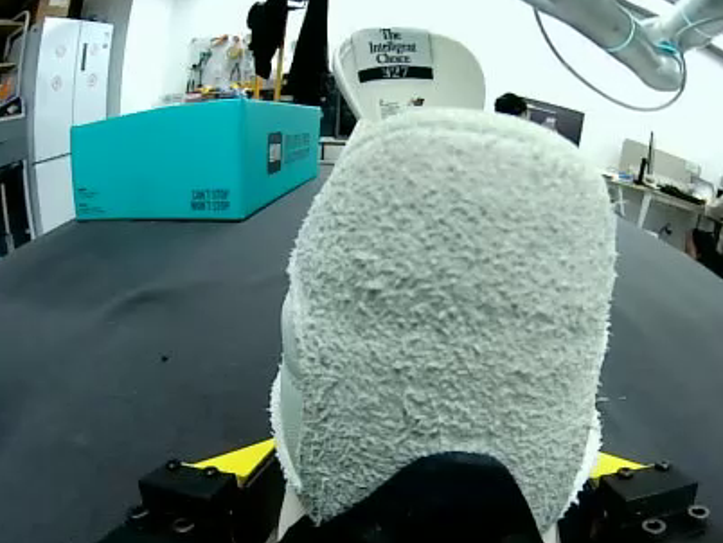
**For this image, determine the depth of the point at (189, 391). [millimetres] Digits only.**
162

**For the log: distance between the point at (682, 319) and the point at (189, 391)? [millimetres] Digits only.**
374

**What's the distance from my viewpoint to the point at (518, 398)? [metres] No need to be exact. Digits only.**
0.06

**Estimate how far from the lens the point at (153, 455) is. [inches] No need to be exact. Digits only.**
5

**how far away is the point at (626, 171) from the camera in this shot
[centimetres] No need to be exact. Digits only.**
263

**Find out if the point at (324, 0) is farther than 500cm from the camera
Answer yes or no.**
no

